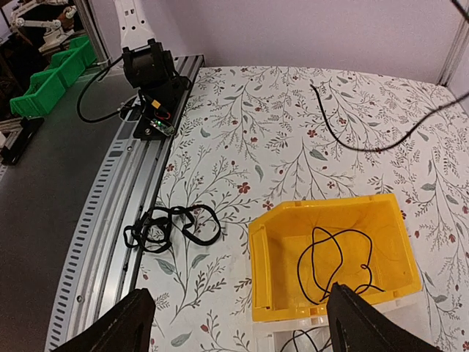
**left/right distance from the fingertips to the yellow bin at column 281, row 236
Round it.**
It comes to 2 inches to the right.

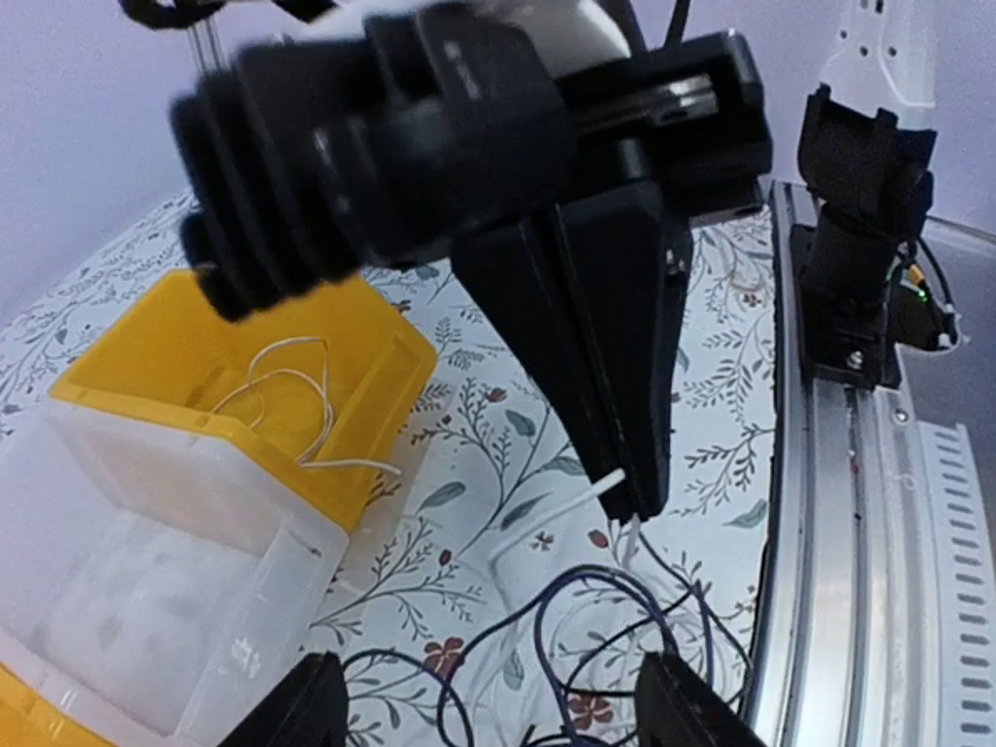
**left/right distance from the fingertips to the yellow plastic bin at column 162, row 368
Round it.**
It comes to 8 inches to the left.

